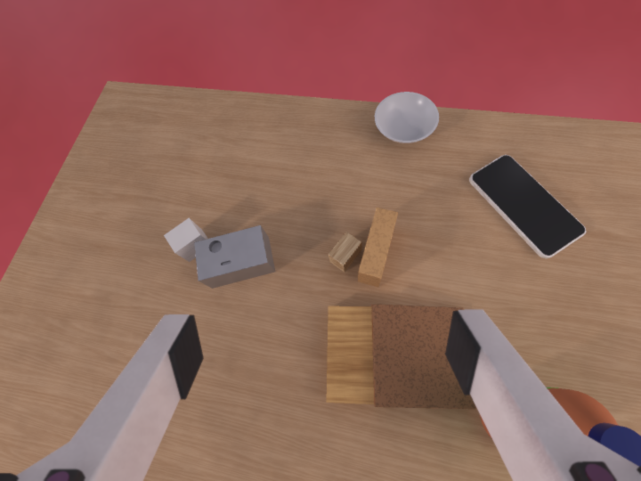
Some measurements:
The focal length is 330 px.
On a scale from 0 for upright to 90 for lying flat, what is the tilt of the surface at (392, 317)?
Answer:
80°
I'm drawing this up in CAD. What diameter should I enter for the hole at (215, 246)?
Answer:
17 millimeters
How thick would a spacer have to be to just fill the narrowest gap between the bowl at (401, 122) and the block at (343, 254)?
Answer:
164 millimeters
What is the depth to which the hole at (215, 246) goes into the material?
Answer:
8 millimeters
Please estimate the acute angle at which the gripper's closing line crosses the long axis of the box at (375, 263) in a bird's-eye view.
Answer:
72°
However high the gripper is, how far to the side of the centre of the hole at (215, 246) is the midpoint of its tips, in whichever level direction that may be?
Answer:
214 millimeters
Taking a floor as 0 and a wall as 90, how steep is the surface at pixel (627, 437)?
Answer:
0°
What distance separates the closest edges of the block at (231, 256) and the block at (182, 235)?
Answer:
6 millimeters
